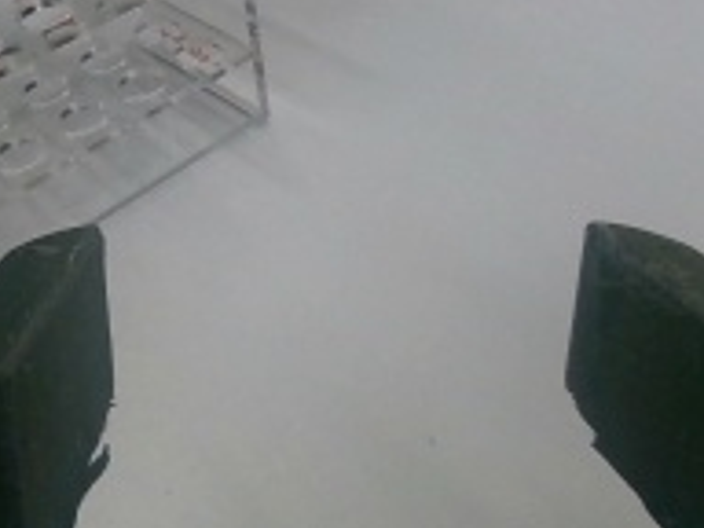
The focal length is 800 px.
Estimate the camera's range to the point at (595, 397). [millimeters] 100
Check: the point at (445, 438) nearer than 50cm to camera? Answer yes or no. yes
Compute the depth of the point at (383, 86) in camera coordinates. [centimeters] 30.9
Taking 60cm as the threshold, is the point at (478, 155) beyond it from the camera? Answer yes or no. no
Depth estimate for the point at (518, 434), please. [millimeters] 203
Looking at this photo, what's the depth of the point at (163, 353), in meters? 0.226
